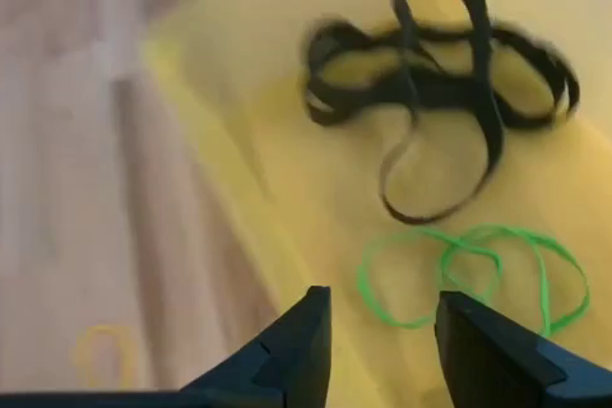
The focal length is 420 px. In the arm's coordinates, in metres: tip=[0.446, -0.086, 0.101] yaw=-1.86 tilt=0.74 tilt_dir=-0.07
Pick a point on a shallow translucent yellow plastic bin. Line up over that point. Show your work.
Shallow translucent yellow plastic bin: at (288, 170)
Spot straight below the gripper: (411, 339)
Offset right in the image ≈ -0.064 m
Offset up in the image ≈ 0.094 m
Image right, in the arm's axes = (cos(yaw), sin(yaw)) = (cos(-1.86), sin(-1.86)) = (-0.285, -0.958)
Image up, in the arm's axes = (-sin(yaw), cos(yaw)) = (0.958, -0.285)
Move = offset right * image right + offset up * image up = -0.064 * (-0.285, -0.958) + 0.094 * (0.958, -0.285) = (0.108, 0.035) m
Target = tip + move = (0.446, -0.086) + (0.108, 0.035) = (0.554, -0.051) m
Length of the move = sqrt(0.108^2 + 0.035^2) = 0.114 m
Lined up to begin with (within 0.02 m)? 0.114 >= 0.02, so no
